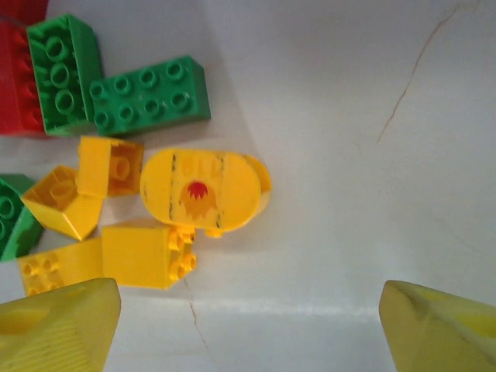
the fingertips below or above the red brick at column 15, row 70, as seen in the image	Below
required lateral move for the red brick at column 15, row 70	Left
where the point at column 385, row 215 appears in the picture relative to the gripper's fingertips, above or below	Above
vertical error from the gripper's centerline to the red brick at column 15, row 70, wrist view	Up by 5.4cm
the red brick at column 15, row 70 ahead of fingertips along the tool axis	11.5cm
